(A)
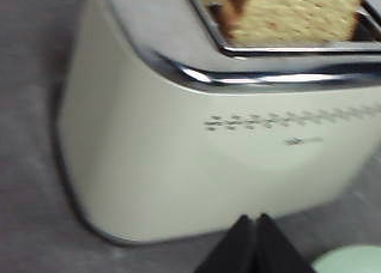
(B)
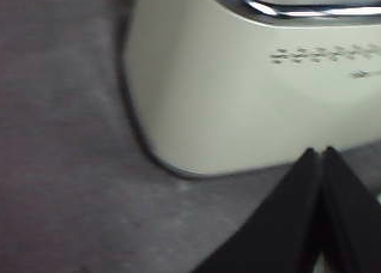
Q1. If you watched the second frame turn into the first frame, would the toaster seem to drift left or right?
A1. left

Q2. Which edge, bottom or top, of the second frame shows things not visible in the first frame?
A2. bottom

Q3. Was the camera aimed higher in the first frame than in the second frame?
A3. yes

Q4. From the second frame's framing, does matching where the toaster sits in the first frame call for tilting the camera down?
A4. no

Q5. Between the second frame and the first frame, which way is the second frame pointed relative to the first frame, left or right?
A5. left

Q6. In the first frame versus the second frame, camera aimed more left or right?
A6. right

